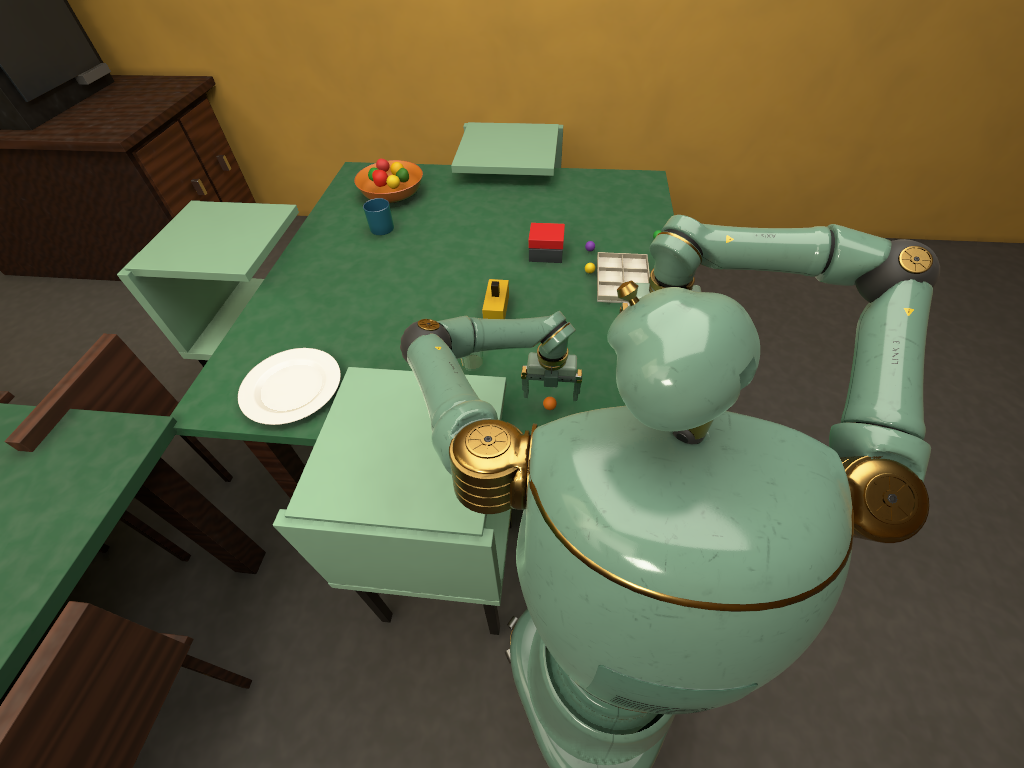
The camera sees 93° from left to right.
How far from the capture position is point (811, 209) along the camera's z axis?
280.5 centimetres

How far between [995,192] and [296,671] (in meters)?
3.975

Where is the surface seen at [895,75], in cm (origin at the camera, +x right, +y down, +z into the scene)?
(179.8, -144.6, 227.0)

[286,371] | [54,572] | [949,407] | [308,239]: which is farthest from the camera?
[949,407]

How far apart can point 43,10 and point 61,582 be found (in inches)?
106.88

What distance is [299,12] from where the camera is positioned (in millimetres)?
2336

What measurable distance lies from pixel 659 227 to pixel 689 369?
56.61 inches

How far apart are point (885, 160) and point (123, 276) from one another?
345.7cm

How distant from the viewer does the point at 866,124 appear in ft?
8.004

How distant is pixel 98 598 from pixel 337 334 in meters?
1.297

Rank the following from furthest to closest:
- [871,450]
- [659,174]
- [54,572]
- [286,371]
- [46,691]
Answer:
[659,174] > [286,371] > [54,572] > [46,691] > [871,450]

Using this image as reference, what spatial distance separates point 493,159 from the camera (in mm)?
1909

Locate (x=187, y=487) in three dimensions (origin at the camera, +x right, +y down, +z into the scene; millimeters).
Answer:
(-905, 289, 1351)

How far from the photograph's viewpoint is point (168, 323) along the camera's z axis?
5.490 feet

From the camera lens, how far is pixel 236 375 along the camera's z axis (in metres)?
1.316

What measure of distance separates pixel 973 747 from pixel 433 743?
1.510m

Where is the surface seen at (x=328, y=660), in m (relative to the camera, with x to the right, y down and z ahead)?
(-0.579, 0.872, 1.527)

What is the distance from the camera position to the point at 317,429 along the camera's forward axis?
119.4 cm

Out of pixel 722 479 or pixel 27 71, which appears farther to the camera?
pixel 27 71

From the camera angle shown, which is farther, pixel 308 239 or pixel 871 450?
pixel 308 239

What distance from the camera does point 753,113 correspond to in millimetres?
2457

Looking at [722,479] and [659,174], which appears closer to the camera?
[722,479]

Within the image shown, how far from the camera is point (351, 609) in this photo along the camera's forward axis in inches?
63.89
